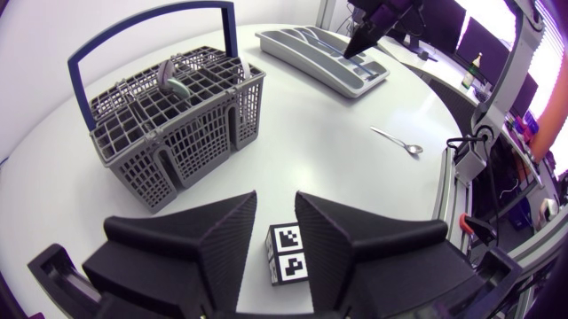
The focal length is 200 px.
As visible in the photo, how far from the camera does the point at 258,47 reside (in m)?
0.597

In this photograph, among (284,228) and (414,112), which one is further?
(414,112)

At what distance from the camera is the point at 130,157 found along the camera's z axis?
0.153m

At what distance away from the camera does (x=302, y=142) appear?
1.115 ft

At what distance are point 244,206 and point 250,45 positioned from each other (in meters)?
0.637

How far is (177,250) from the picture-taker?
37 mm

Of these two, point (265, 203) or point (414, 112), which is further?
point (414, 112)

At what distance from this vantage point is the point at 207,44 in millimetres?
591

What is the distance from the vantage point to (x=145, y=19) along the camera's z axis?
5.52 inches

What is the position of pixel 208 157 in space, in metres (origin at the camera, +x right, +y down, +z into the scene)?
(-0.090, 0.017, 0.258)

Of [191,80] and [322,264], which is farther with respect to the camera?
[191,80]

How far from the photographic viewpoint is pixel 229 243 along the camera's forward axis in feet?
0.206

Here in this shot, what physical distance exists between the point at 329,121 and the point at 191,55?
0.281m

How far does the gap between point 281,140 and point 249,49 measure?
0.394 m

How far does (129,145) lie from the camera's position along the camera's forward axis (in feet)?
0.485

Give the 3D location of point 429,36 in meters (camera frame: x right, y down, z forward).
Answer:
(1.032, -0.722, 0.901)

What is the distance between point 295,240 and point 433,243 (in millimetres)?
153
